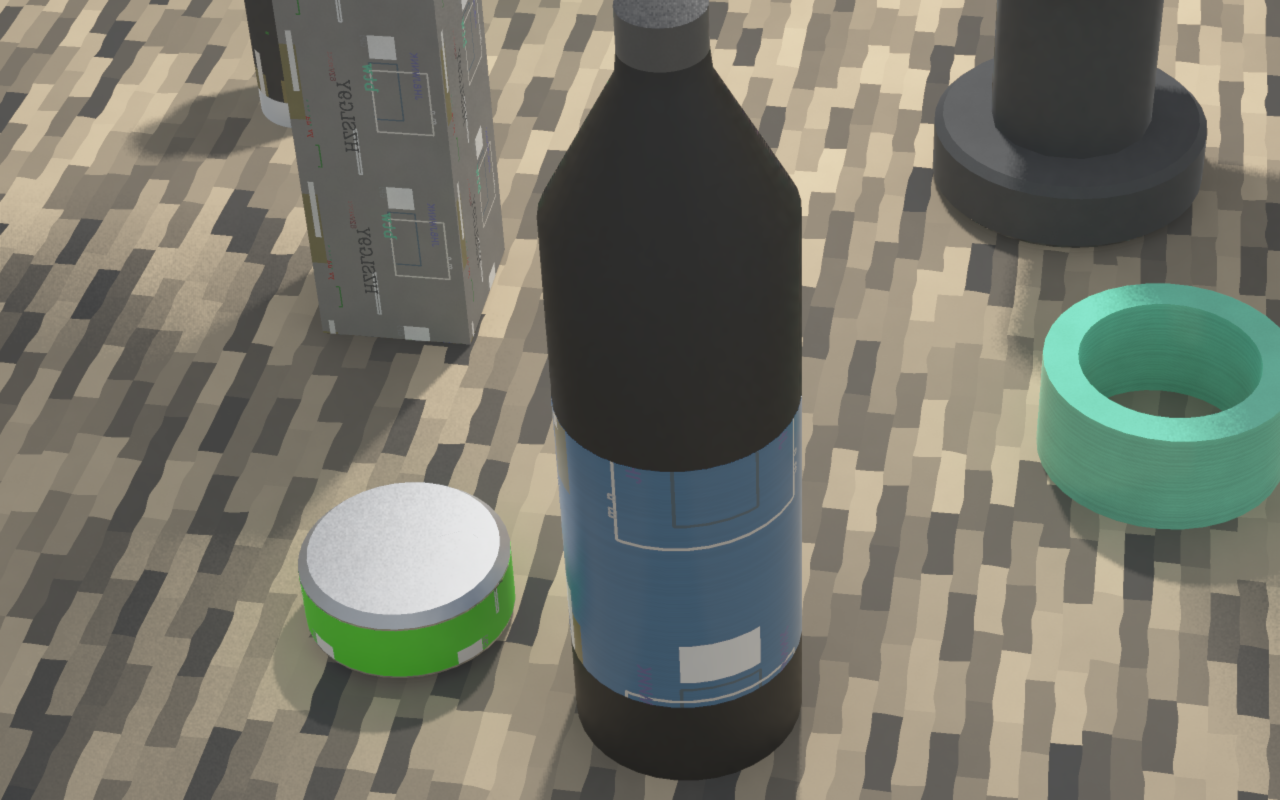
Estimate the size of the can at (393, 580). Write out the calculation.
True size ≈ 8.3 cm
Edges: (301, 590), (512, 569)
Apparent size = √((512 - 301)² + (590 - 569)²) = 212 px
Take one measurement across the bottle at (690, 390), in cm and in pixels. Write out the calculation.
True size ≈ 8.5 cm
Edges: (551, 390), (801, 390)
Apparent size = 801 - 551 = 250 px
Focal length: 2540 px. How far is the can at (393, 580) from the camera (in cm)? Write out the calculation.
Depth = focal length × true size / apparent size = 2540 × 8.3 / 212 = 99.4 cm
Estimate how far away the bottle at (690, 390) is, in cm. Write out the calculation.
Depth = focal length × true size / apparent size = 2540 × 8.5 / 250 = 86.4 cm
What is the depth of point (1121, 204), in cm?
118.3
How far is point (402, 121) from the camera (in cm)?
108.9
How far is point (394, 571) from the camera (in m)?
0.999
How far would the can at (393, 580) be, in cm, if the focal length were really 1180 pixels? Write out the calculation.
Depth = focal length × true size / apparent size = 1180 × 8.3 / 212 = 46.2 cm
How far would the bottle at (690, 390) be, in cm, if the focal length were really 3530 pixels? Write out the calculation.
Depth = focal length × true size / apparent size = 3530 × 8.5 / 250 = 120.0 cm
